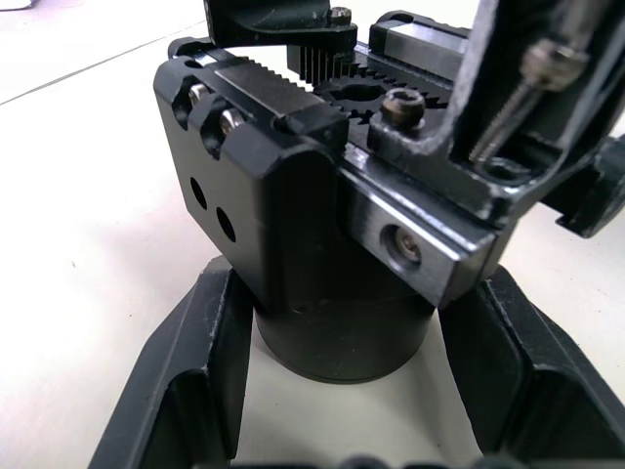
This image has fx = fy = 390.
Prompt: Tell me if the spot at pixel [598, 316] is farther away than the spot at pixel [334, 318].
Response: Yes.

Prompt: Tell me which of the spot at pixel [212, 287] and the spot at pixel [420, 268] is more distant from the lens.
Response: The spot at pixel [212, 287].

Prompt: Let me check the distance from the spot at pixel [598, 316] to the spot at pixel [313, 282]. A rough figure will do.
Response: About 9 centimeters.

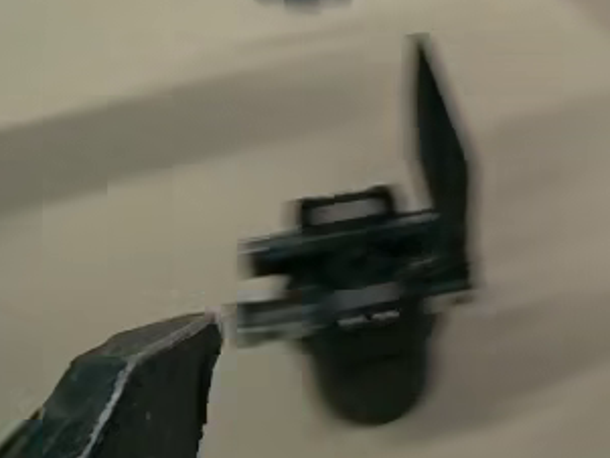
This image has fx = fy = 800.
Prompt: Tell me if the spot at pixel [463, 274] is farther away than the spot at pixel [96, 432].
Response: Yes.

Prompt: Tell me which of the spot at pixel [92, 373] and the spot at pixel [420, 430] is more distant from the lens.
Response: The spot at pixel [420, 430].

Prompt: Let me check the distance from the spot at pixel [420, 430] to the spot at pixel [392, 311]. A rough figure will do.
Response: About 5 centimeters.

